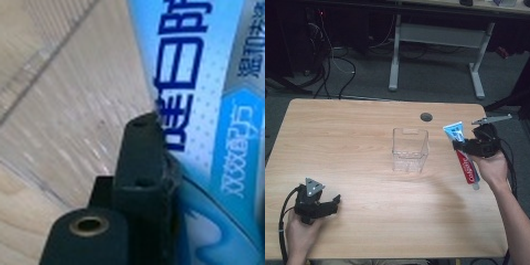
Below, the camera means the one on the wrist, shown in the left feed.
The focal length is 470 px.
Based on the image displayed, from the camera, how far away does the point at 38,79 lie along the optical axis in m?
0.165

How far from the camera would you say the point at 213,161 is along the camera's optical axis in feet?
0.275

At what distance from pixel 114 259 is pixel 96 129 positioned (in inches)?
6.05

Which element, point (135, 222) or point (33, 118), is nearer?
point (135, 222)

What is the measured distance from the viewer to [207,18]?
84mm

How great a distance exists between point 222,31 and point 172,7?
0.010 meters

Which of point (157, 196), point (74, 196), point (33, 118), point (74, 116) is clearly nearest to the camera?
point (157, 196)

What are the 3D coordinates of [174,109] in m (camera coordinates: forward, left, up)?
(0.086, -0.008, 0.004)

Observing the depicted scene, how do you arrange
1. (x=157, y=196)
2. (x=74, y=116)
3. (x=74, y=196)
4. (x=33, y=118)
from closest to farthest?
1. (x=157, y=196)
2. (x=33, y=118)
3. (x=74, y=116)
4. (x=74, y=196)

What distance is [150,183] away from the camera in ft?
0.258

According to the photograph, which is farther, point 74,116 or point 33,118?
point 74,116

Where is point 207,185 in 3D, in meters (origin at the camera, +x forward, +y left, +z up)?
(0.084, -0.014, -0.010)

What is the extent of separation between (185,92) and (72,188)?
155 millimetres

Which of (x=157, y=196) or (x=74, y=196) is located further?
(x=74, y=196)

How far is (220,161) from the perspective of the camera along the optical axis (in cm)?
8.4

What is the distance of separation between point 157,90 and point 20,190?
0.199m

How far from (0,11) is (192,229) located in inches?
9.04

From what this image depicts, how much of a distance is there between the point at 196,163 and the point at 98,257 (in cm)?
2.7

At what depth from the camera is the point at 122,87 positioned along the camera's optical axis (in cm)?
21.8

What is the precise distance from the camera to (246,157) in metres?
0.083

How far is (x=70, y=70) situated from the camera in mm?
177

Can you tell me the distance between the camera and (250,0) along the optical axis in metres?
0.082

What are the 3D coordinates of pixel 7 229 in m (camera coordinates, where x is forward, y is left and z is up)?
(0.261, 0.067, -0.052)
